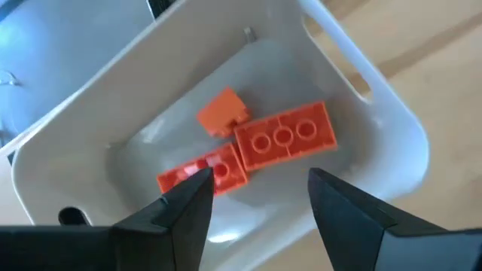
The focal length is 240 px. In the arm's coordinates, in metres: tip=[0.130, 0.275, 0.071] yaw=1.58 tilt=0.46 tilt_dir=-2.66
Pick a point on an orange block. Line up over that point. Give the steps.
Orange block: at (279, 138)
Spot straight below the gripper: (279, 168)
Gap right in the picture ≈ 0.001 m
Gap up in the picture ≈ 0.021 m
Picture right, in the arm's axes = (cos(yaw), sin(yaw)) = (cos(1.58), sin(1.58)) = (-0.009, 1.000)
Picture up, in the arm's axes = (-sin(yaw), cos(yaw)) = (-1.000, -0.009)
Move = gap right × picture right + gap up × picture up = 0.001 × (-0.009, 1.000) + 0.021 × (-1.000, -0.009) = (-0.021, 0.001) m
Goal = tip + move = (0.130, 0.275) + (-0.021, 0.001) = (0.109, 0.276) m
Distance to move = √((-0.021)² + 0.001²) = 0.021 m
Lined up to begin with (within 0.02 m)? 0.021 ≥ 0.02, so no
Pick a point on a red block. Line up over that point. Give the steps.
Red block: at (221, 159)
Spot straight below the gripper: (279, 168)
Gap right in the picture ≈ -0.040 m
Gap up in the picture ≈ 0.007 m
Picture right, in the arm's axes = (cos(yaw), sin(yaw)) = (cos(1.58), sin(1.58)) = (-0.009, 1.000)
Picture up, in the arm's axes = (-sin(yaw), cos(yaw)) = (-1.000, -0.009)
Move = gap right × picture right + gap up × picture up = -0.040 × (-0.009, 1.000) + 0.007 × (-1.000, -0.009) = (-0.007, -0.040) m
Goal = tip + move = (0.130, 0.275) + (-0.007, -0.040) = (0.123, 0.235) m
Distance to move = √((-0.007)² + (-0.040)²) = 0.041 m
Lined up to begin with (within 0.02 m)? 0.041 ≥ 0.02, so no
